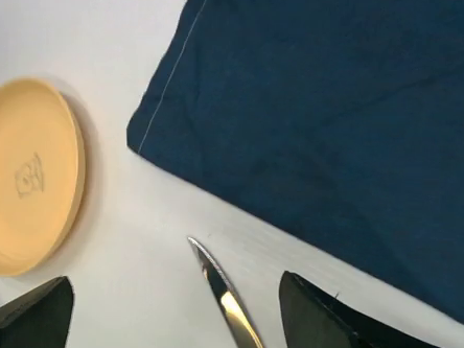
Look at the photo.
Side of the plate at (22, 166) with respect to the end effector: left or right? -> left
How far ahead of the fingertips is the plate, measured along the gripper's pointing direction? Report lengths in cm. -> 24.2 centimeters
What's the spacing between the jaw tips and the utensil at (247, 339)? Report lengths in cm. -> 15.2 centimeters
